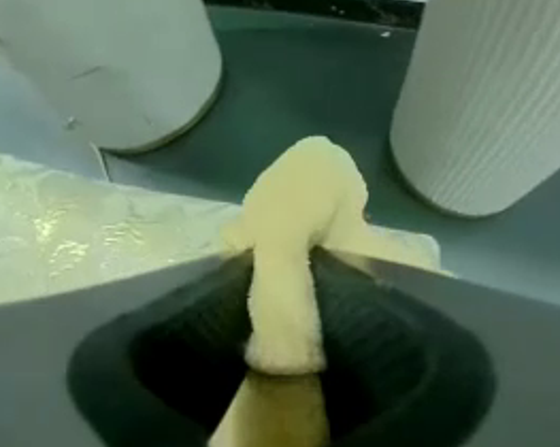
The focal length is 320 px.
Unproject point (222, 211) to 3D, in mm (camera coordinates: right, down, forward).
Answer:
(-28, -5, 158)

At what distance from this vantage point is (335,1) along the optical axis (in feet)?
2.17

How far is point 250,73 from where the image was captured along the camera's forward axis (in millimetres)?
703

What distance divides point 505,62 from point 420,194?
33.1cm

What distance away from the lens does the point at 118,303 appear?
78mm

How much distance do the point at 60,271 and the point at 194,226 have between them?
0.07m

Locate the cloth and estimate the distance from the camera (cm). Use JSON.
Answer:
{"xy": [299, 235], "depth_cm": 11.0}

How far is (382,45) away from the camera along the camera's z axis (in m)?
0.68

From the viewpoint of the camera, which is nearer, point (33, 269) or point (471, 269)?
point (33, 269)

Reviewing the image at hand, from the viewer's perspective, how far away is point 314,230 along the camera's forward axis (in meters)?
0.11

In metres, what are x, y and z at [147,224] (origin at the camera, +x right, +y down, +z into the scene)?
(-0.063, 0.003, 0.153)

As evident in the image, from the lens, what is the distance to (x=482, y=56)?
264mm

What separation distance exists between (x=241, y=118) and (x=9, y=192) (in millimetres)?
557

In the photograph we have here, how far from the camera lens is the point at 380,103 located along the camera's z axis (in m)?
0.65

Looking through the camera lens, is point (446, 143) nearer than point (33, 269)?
No

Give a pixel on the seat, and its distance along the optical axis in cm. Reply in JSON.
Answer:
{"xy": [33, 226], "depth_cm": 15.9}

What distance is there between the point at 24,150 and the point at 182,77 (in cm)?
54.5

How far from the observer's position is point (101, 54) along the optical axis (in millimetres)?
395

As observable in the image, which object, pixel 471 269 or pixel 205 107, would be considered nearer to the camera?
pixel 471 269
